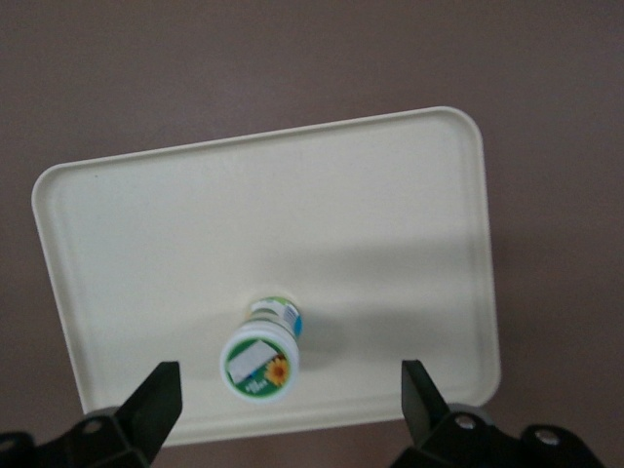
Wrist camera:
Q: Compared to 17 cm, is the beige tray wider?
A. Yes
B. No
A: A. Yes
Q: How far do you reckon the beige tray near (292,214) is from the green gum near (260,359)?
A. 20 cm
B. 13 cm
C. 33 cm
A: B. 13 cm
Q: what is distance of the green gum to the camera
A. 25 cm
B. 15 cm
A: A. 25 cm
Q: What's the depth of the beige tray in this frame?
A. 33 cm
B. 67 cm
C. 8 cm
D. 16 cm
A: A. 33 cm
